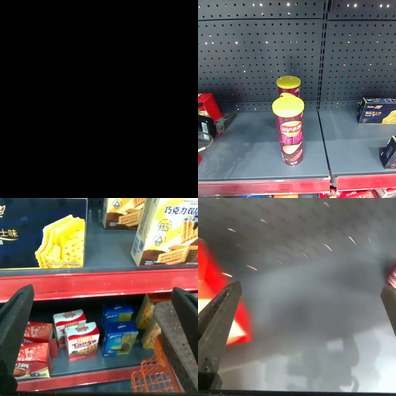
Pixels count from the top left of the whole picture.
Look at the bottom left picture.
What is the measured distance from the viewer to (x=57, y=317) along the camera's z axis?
0.58 meters

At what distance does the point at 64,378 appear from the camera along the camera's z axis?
60.7 cm

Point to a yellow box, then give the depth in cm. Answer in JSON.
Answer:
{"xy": [180, 228], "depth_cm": 26.5}

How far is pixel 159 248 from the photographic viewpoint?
11.29 inches

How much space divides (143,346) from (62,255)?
0.55 meters

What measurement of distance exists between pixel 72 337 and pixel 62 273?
30.0 centimetres

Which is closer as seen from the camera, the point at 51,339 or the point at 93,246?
the point at 93,246

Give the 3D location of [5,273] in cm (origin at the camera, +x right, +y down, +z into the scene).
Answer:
(-14.7, -3.7, 27.4)

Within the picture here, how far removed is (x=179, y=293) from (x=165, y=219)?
0.18 m

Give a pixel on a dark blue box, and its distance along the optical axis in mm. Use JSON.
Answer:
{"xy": [20, 231], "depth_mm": 239}

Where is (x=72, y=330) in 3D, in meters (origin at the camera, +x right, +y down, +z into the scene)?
(-0.084, 0.106, 0.557)

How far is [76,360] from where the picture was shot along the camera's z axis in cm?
63.5

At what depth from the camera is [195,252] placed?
302 mm

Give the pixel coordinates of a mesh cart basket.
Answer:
(182, 342)

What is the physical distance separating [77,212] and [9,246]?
0.354ft

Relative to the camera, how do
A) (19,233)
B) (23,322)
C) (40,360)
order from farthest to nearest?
1. (40,360)
2. (19,233)
3. (23,322)

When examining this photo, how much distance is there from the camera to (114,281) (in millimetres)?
309

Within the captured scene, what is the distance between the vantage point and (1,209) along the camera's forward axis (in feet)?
0.71

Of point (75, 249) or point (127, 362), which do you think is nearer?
point (75, 249)

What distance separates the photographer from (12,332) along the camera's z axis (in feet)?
0.28
